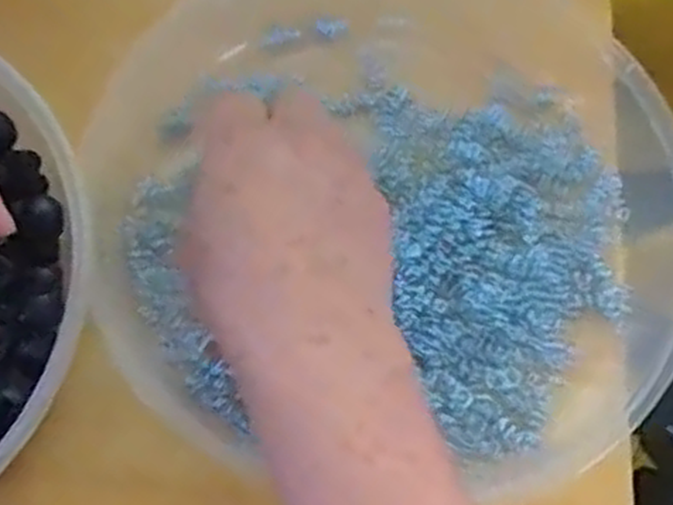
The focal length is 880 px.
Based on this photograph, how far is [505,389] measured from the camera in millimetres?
340

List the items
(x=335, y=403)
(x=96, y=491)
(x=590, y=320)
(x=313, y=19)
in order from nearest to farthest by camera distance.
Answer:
(x=335, y=403)
(x=96, y=491)
(x=590, y=320)
(x=313, y=19)

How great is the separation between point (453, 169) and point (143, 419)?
0.164 metres

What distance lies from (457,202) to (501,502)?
0.125 meters

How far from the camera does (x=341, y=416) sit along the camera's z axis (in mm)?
250

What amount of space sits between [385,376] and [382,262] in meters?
0.050

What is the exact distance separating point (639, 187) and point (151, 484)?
0.235m

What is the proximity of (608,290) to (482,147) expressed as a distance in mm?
80

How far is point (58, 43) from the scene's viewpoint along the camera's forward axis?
2.185 ft

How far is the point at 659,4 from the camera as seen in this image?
901mm

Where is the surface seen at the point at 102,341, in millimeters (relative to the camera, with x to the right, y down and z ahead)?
(-86, 33, 320)

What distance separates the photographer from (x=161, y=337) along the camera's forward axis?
34.5 centimetres

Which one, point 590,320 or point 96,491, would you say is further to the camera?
point 590,320

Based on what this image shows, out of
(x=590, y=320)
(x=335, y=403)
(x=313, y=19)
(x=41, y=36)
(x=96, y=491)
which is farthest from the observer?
(x=41, y=36)

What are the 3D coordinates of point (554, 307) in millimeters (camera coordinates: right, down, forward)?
(88, 22, 359)

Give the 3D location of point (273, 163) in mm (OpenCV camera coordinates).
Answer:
(-20, -28, 280)

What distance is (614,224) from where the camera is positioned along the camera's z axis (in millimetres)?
381

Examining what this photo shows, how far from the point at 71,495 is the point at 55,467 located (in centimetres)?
1.2

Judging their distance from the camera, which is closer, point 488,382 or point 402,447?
point 402,447

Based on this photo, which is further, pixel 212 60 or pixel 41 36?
pixel 41 36

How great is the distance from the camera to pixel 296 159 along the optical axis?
288 millimetres

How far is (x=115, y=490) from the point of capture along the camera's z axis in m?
0.331

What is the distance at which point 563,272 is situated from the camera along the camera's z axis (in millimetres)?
363
